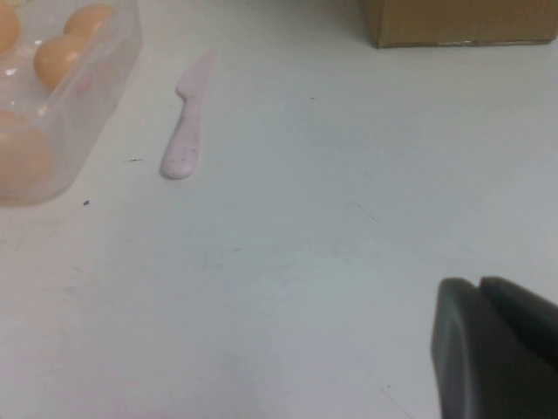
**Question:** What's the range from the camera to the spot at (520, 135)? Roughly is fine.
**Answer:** 36 centimetres.

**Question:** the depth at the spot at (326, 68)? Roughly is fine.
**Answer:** 43 centimetres.

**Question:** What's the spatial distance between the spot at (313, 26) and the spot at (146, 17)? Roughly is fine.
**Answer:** 16 centimetres.

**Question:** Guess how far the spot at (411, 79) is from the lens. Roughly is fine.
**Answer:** 41 centimetres.

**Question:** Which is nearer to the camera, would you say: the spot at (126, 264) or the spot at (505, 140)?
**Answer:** The spot at (126, 264).

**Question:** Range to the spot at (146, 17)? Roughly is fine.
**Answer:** 50 centimetres.

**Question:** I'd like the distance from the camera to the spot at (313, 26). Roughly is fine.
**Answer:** 48 centimetres.

